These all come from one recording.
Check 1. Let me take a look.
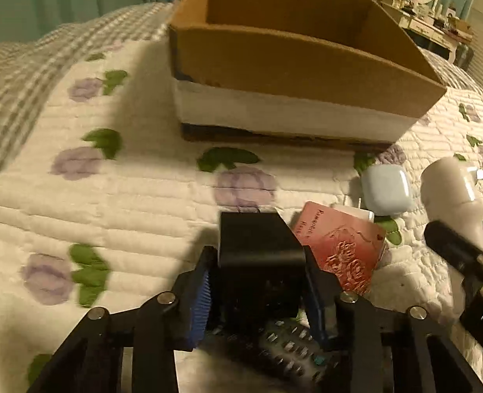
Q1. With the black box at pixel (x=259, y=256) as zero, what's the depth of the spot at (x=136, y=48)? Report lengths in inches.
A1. 5.6

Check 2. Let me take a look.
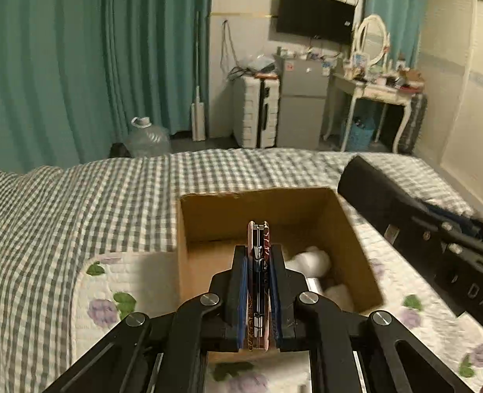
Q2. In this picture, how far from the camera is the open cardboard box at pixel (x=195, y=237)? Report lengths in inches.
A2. 13.6

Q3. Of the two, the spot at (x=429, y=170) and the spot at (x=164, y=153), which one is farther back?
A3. spot at (x=164, y=153)

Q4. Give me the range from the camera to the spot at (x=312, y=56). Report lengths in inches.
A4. 63.3

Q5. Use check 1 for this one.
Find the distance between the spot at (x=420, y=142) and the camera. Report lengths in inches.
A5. 8.9

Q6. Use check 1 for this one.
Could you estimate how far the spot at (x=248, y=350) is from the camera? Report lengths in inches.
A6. 4.5

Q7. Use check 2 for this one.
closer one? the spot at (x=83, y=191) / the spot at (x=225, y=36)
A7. spot at (x=83, y=191)

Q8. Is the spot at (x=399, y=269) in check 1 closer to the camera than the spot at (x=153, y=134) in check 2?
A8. Yes

